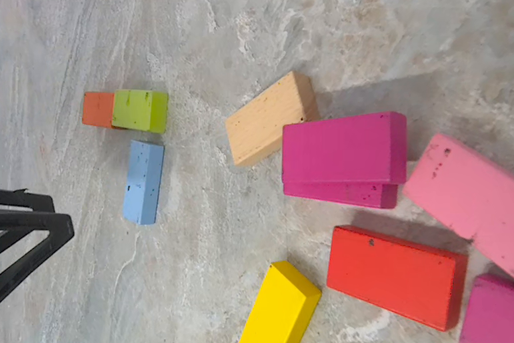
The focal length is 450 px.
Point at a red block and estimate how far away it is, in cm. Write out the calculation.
Pixel: (410, 277)
Endpoints: (329, 262), (461, 294)
Apparent size = sqrt((461 - 329)^2 + (294 - 262)^2) = 136 px
Real size: about 6.2 cm
Distance from the camera = focal length * real size / apparent size = 450 * 6.2 / 136 = 20.5 cm
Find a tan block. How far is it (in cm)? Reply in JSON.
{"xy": [286, 102], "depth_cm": 25.1}
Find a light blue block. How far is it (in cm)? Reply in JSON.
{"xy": [143, 152], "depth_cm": 35.4}
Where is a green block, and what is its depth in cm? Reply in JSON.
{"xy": [139, 105], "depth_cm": 35.8}
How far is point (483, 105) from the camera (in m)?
0.192
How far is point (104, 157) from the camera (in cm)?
43.0
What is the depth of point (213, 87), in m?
0.319
